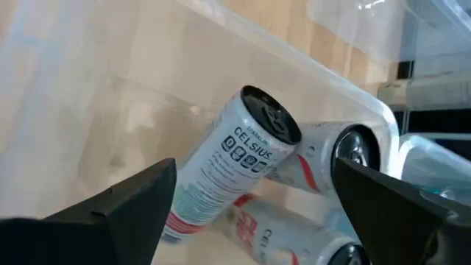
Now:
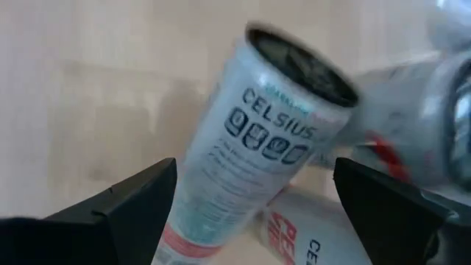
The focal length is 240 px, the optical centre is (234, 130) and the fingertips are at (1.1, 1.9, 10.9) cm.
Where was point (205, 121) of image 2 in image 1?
[208, 139]
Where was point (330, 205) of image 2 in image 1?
[284, 210]
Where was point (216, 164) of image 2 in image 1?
[211, 167]
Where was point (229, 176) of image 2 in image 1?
[218, 175]
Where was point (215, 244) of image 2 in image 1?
[198, 223]
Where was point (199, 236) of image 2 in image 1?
[188, 215]
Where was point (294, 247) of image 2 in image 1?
[253, 235]
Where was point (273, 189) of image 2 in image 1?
[244, 187]
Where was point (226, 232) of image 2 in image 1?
[208, 214]
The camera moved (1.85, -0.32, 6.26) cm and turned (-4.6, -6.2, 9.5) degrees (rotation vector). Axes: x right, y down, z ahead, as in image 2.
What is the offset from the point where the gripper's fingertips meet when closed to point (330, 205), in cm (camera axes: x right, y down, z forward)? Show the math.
Match in image 1: (284, 210)
Lens distortion: small
With the camera's turn undone = (284, 210) rotated by (4.6, 6.2, -9.5) degrees = (322, 180)
Shift in y = 180 − 205 = -25 px
Pixels from centre = 180 − 130 = 50 px
Depth = (focal length × move down − pixels from centre × move ahead) ÷ shift = (240 × (-0.32) − 50 × 6.26) ÷ (-25) = (-76.8 − 313) ÷ (-25) = -389.8 ÷ (-25) = 15.6 cm
Right of the camera = (x − centre x) × depth ÷ focal length = (330 − 234) × 15.6 ÷ 240 = 6.2 cm
Down from the camera = (y − centre y) × depth ÷ focal length = (205 − 130) × 15.6 ÷ 240 = 4.9 cm
Offset = (right, down, depth) − fingertips = (6.2, 4.9, 15.6) − (1.1, 1.9, 10.9) = (5.1, 3.0, 4.7) cm
Between the fingers? no
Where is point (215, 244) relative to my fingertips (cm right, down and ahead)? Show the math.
Match in image 1: (198, 223)
Lens distortion: small
With the camera's turn undone = (198, 223) rotated by (4.6, 6.2, -9.5) degrees = (238, 203)
Shift in y = 203 − 244 = -41 px
Pixels from centre = 203 − 130 = 73 px
Depth = (focal length × move down − pixels from centre × move ahead) ÷ shift = (240 × (-0.32) − 73 × 6.26) ÷ (-41) = (-76.8 − 456.98) ÷ (-41) = -533.78 ÷ (-41) = 13.0 cm
Right of the camera = (x − centre x) × depth ÷ focal length = (215 − 234) × 13.0 ÷ 240 = -1.0 cm
Down from the camera = (y − centre y) × depth ÷ focal length = (244 − 130) × 13.0 ÷ 240 = 6.2 cm
Offset = (right, down, depth) − fingertips = (-1.0, 6.2, 13.0) − (1.1, 1.9, 10.9) = (-2.1, 4.3, 2.1) cm
Between the fingers? no
